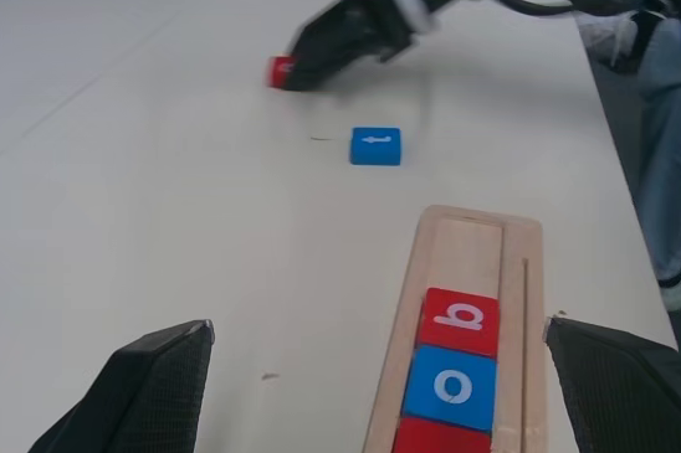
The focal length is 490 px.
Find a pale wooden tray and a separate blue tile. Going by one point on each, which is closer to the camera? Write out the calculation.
Pale wooden tray: at (477, 252), depth ≈ 24.0 cm
Separate blue tile: at (452, 382), depth ≈ 18.2 cm
Depths: 18.2 < 24.0
Closer: separate blue tile
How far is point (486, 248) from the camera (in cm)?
24.2
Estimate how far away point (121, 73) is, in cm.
39.0
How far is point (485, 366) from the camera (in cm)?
18.7
